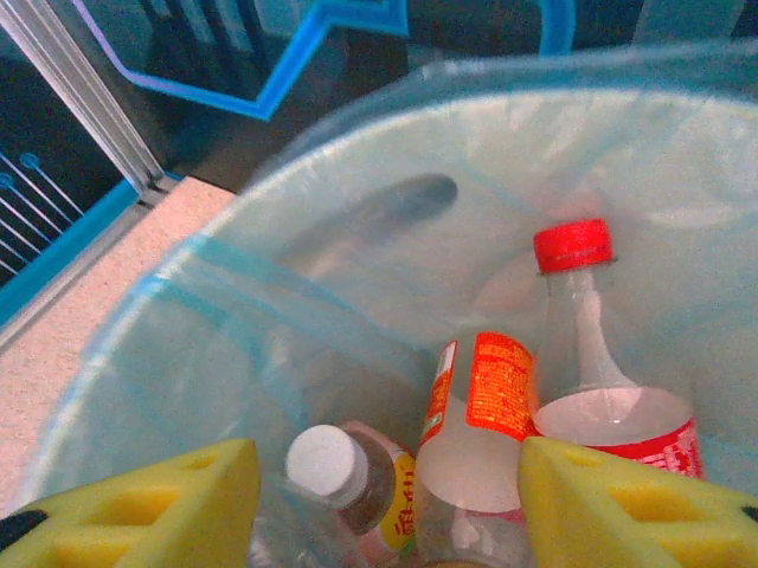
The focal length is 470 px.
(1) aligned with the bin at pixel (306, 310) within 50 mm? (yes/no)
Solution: Yes
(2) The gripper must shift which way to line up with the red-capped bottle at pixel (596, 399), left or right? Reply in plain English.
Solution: Relative to the end effector, the red-capped bottle at pixel (596, 399) falls on the right.
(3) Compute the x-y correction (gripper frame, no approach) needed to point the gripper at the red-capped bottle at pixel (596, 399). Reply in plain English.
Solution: Aligning the claw with the red-capped bottle at pixel (596, 399) in the gripper frame takes 84 mm to the right and 49 mm down.
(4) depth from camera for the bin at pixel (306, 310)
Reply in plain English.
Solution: The bin at pixel (306, 310) lies at roughly 187 mm from the camera.
